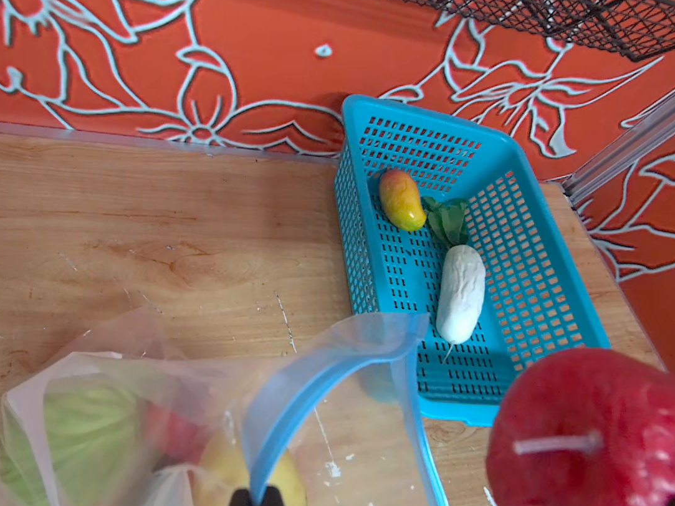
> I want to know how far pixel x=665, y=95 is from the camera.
Its depth is about 29.7 in.
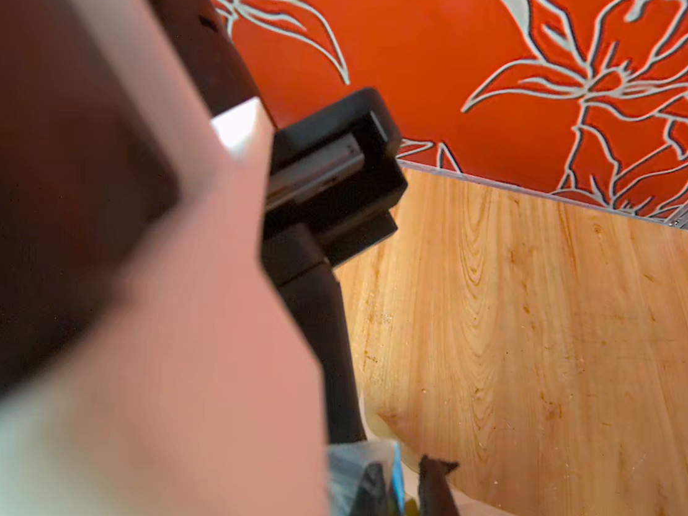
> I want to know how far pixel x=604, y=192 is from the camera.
Its depth is about 24.3 in.
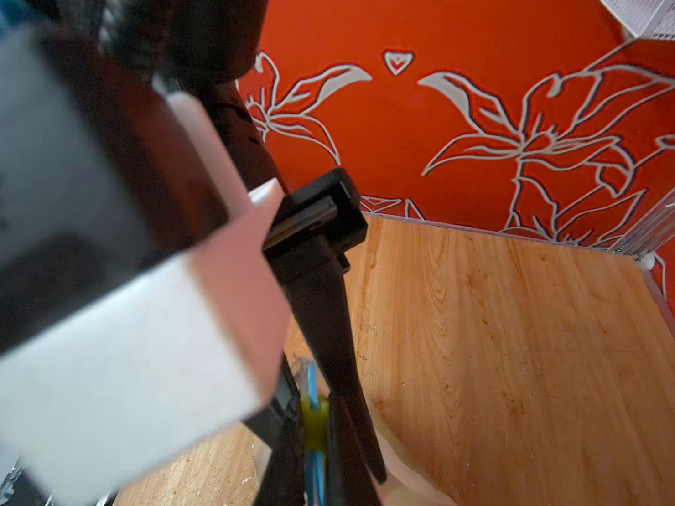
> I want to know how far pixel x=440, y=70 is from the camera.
Its depth is about 18.1 in.
